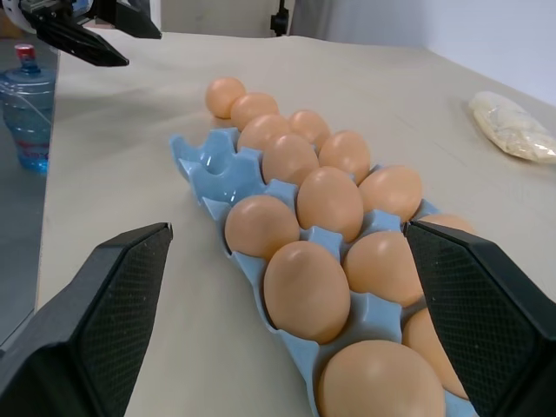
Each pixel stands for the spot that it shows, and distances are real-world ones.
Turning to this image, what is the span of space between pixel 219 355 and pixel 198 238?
84mm

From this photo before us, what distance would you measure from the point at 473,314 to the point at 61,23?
15.07 inches

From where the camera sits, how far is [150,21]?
0.36 meters

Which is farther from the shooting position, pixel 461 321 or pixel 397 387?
pixel 397 387

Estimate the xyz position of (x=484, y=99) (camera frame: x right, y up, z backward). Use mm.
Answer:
(312, 159, -502)

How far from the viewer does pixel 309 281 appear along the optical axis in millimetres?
165

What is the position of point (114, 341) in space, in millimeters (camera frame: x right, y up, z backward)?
(-30, -26, -65)

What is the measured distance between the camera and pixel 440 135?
443mm

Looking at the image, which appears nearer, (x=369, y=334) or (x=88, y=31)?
(x=369, y=334)

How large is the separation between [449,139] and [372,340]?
36.4cm

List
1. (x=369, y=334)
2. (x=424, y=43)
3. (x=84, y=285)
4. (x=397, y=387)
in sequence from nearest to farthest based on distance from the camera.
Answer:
(x=84, y=285) < (x=397, y=387) < (x=369, y=334) < (x=424, y=43)

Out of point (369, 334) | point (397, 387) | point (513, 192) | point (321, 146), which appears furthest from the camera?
point (513, 192)

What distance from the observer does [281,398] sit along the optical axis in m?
0.16

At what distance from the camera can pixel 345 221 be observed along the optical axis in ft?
0.69

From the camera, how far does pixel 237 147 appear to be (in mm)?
282

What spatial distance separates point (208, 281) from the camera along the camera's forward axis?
0.665 ft

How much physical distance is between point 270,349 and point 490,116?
459 mm

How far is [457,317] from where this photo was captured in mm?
76

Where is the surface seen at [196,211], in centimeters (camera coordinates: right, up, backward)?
(-5.5, -0.3, -24.9)

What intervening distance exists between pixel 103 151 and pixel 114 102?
0.10 m

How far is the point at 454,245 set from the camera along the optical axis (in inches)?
3.04

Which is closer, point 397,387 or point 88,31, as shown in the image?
point 397,387

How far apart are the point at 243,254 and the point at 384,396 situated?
0.09m
